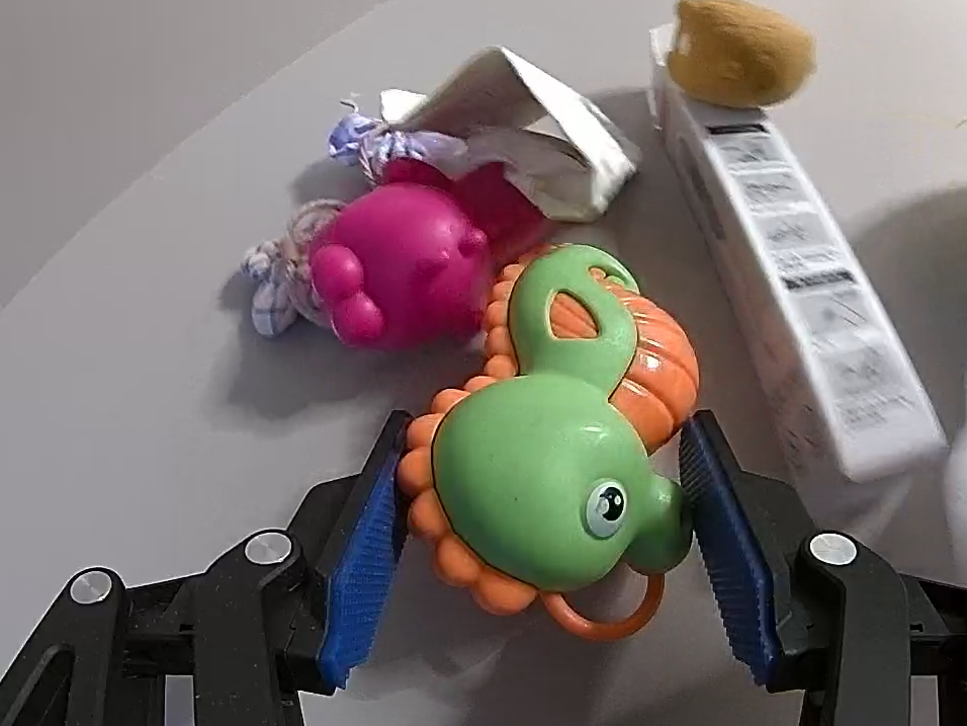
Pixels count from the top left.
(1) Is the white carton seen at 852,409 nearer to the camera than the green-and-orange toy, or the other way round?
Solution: green-and-orange toy
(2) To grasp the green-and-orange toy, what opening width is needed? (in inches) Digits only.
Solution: 1.7
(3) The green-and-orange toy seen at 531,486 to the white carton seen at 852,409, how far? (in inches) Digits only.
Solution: 2.7
